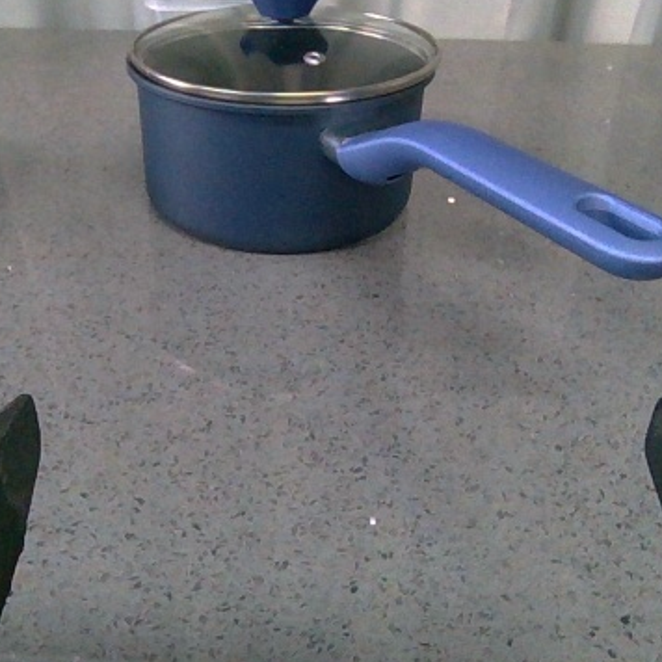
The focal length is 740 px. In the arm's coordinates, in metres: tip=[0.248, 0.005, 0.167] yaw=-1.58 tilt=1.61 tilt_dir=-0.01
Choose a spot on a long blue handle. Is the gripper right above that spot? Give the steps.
Long blue handle: pixel (512, 188)
Spot straight below the gripper: below the image
Gap right in the image ≈ 0.074 m
Gap up in the image ≈ 0.157 m
Image right, in the arm's axes = (cos(yaw), sin(yaw)) = (cos(-1.58), sin(-1.58)) = (-0.009, -1.000)
Image up, in the arm's axes = (-sin(yaw), cos(yaw)) = (1.000, -0.009)
Move = gap right × image right + gap up × image up = 0.074 × (-0.009, -1.000) + 0.157 × (1.000, -0.009) = (0.156, -0.075) m
New position = tip + move = (0.248, 0.005) + (0.156, -0.075) = (0.404, -0.070) m
Distance to move = √(0.156² + (-0.075)²) = 0.173 m
Lined up (within 0.02 m)? 0.173 ≥ 0.02, so no
